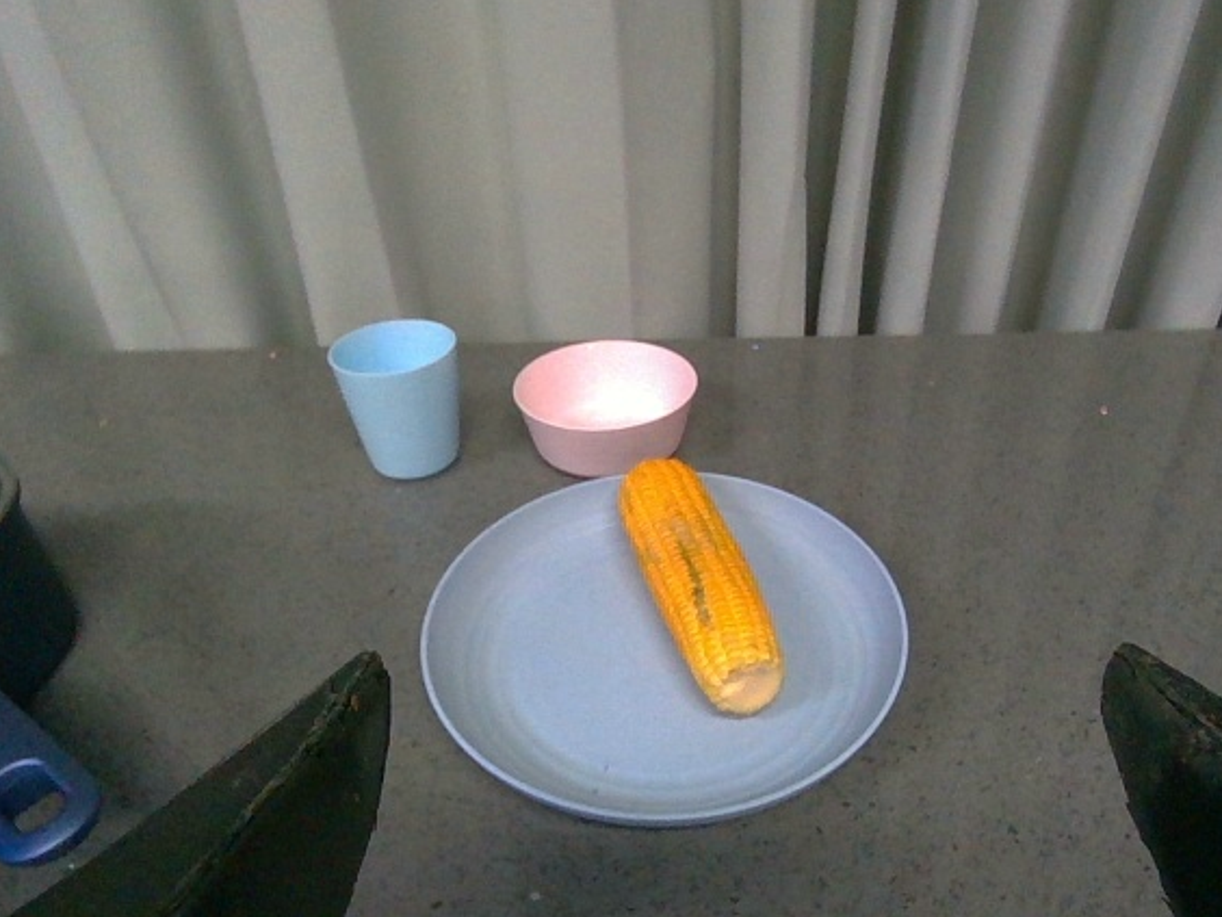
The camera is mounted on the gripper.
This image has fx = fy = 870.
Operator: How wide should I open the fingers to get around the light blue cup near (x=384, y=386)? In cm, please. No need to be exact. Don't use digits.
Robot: Seven centimetres.
